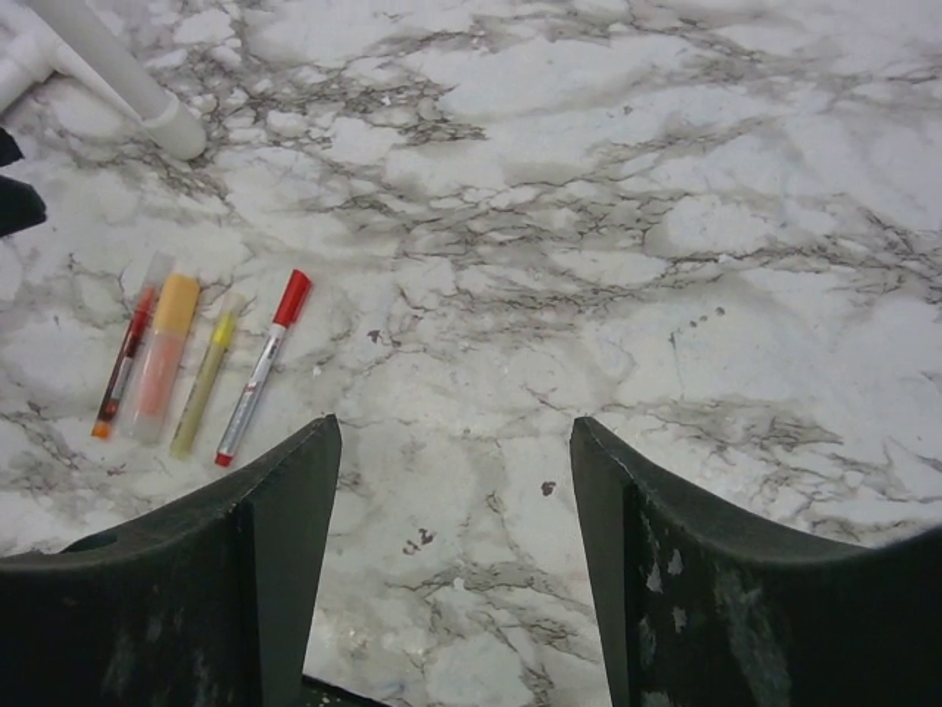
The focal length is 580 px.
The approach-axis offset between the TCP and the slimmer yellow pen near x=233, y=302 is 21.4cm.
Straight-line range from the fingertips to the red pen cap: 28.6cm.
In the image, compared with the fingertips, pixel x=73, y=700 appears lower.
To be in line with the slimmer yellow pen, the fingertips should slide 16.6cm left.
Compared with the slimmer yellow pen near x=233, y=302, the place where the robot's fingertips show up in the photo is lower.
